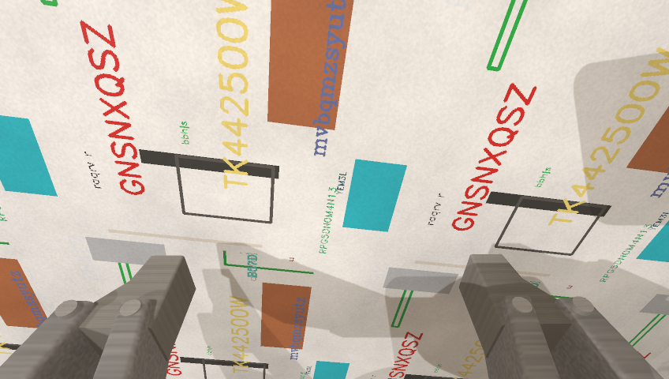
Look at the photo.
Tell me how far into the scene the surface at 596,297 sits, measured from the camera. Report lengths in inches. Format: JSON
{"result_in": 5.1}

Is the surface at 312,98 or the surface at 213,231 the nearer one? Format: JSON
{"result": "surface at 312,98"}

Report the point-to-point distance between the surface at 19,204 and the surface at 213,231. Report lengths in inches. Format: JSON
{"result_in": 2.3}

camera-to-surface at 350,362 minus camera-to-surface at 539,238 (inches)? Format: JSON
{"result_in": 1.6}

